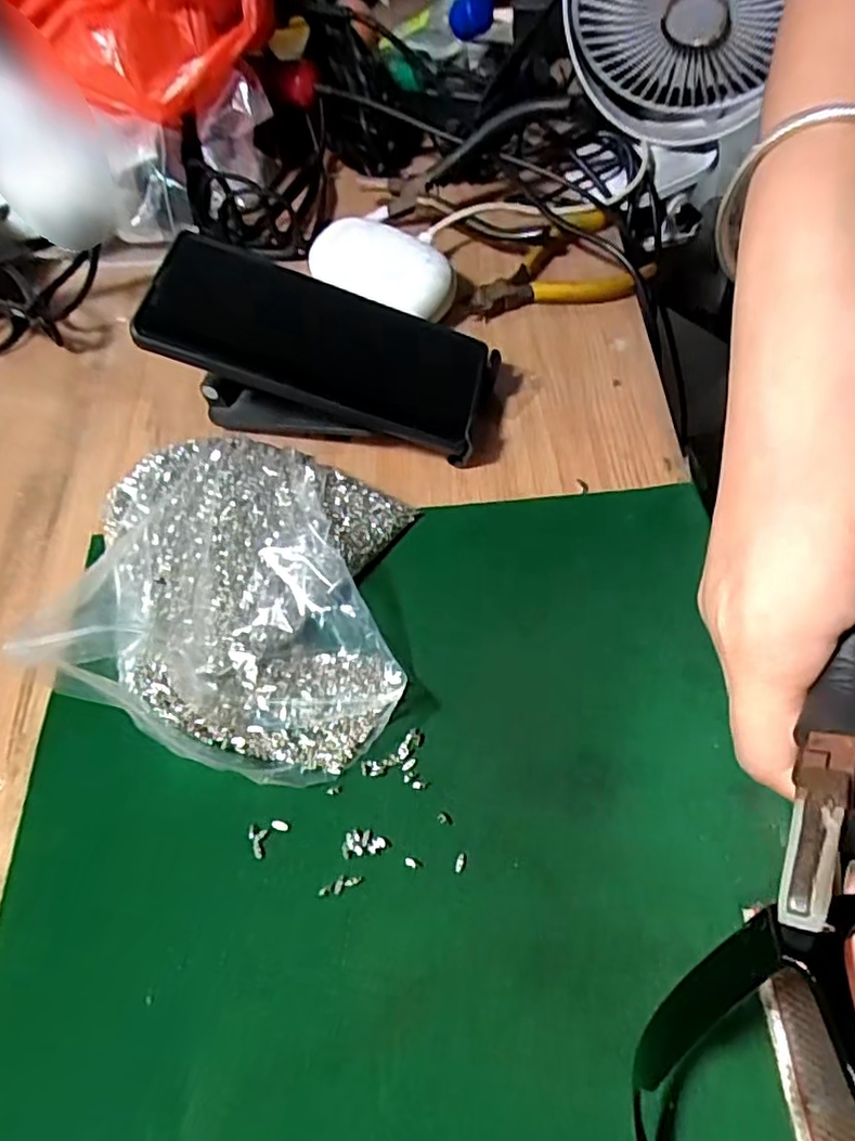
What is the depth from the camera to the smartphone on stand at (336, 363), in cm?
34.9
